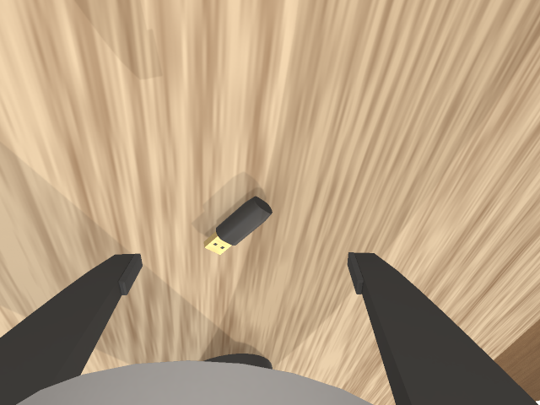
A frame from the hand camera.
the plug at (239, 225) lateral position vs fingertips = left 0.8cm
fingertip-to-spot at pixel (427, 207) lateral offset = right 10.8cm
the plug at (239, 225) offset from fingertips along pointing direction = 7.0cm
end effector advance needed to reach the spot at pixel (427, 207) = 11.1cm
